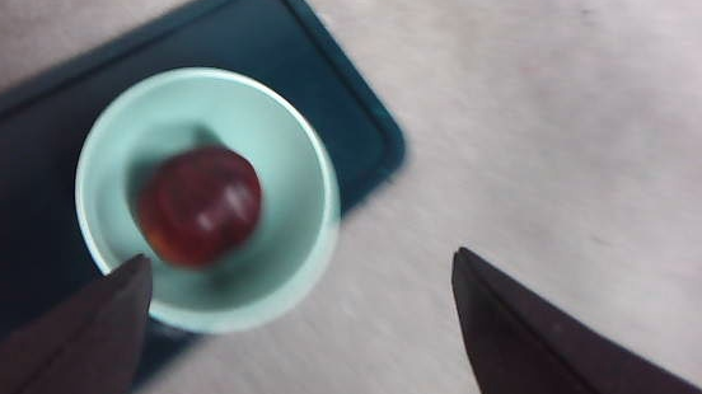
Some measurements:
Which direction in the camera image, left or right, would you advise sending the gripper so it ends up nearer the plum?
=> left
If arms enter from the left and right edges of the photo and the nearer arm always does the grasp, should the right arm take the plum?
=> no
